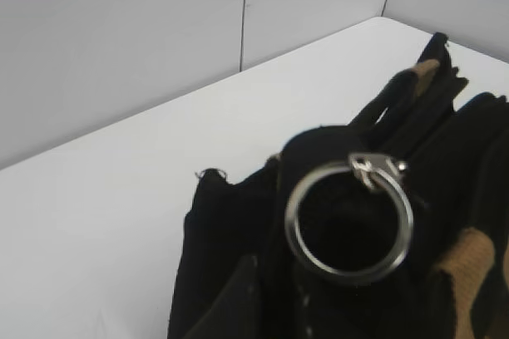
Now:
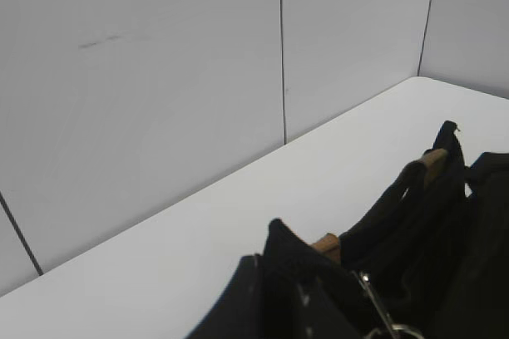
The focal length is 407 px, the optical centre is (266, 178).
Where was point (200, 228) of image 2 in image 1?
[141, 153]
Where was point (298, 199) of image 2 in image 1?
[253, 130]
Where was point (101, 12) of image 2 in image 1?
out of view
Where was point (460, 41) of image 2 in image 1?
out of view
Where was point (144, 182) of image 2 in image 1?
[72, 94]
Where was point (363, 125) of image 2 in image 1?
[325, 60]
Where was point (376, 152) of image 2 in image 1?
[338, 88]
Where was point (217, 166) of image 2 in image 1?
[162, 87]
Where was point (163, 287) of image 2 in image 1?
[94, 216]
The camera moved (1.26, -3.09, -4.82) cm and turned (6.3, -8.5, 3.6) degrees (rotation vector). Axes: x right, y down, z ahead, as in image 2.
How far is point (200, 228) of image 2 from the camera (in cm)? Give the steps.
Match in image 1: (141, 153)
Lens distortion: small
With the camera's turn undone = (141, 153) rotated by (-6.3, 8.5, -3.6) degrees = (205, 204)
Parallax in y = 204 − 228 = -24 px
Pixels from centre = 204 − 178 = 26 px
Depth = (focal length × move down − pixels from centre × move ahead) / parallax = (407 × (-3.09) − 26 × (-4.82)) / (-24) = (-1257.63 − (-125.32)) / (-24) = -1132.31 / (-24) = 47.2 cm
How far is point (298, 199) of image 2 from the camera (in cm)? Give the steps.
Match in image 1: (253, 130)
Lens distortion: small
With the camera's turn undone = (253, 130) rotated by (-6.3, 8.5, -3.6) degrees = (312, 174)
Parallax in y = 174 − 199 = -25 px
Pixels from centre = 174 − 178 = -4 px
Depth = (focal length × move down − pixels from centre × move ahead) / parallax = (407 × (-3.09) − (-4) × (-4.82)) / (-25) = (-1257.63 − 19.28) / (-25) = -1276.91 / (-25) = 51.1 cm
